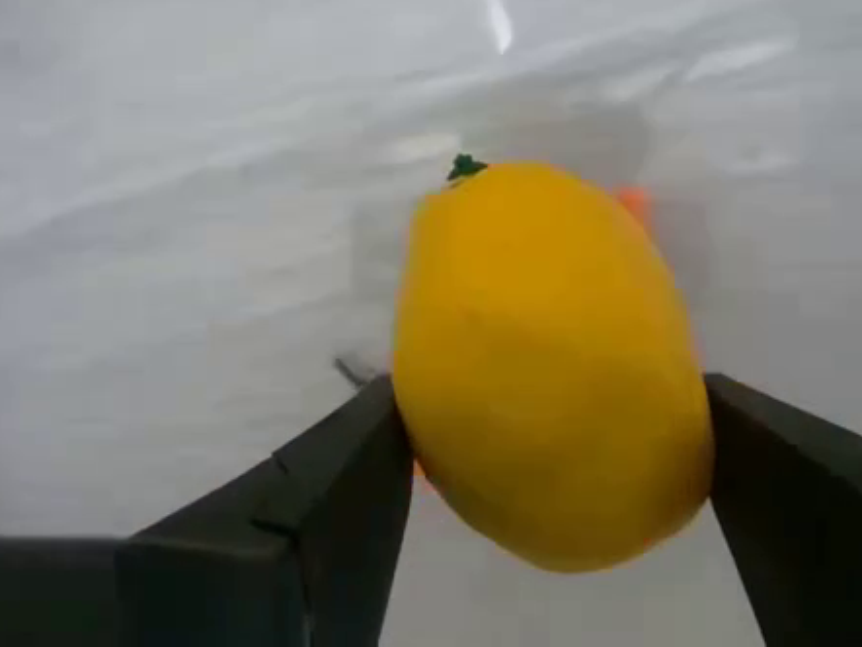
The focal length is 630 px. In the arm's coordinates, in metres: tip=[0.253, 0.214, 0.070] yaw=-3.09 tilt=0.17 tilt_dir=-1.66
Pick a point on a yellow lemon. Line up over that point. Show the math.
Yellow lemon: at (545, 367)
Going straight down, the gripper lands at: (551, 413)
Offset right in the picture ≈ -0.003 m
Offset up in the picture ≈ 0.016 m
Picture right, in the arm's axes = (cos(yaw), sin(yaw)) = (cos(-3.09), sin(-3.09)) = (-0.999, -0.052)
Picture up, in the arm's axes = (-sin(yaw), cos(yaw)) = (0.052, -0.999)
Move = offset right × picture right + offset up × picture up = -0.003 × (-0.999, -0.052) + 0.016 × (0.052, -0.999) = (0.004, -0.016) m
Goal = tip + move = (0.253, 0.214) + (0.004, -0.016) = (0.257, 0.198) m
Distance to move = √(0.004² + (-0.016)²) = 0.016 m
Lined up before moving (within 0.02 m)? 0.016 < 0.02, so yes
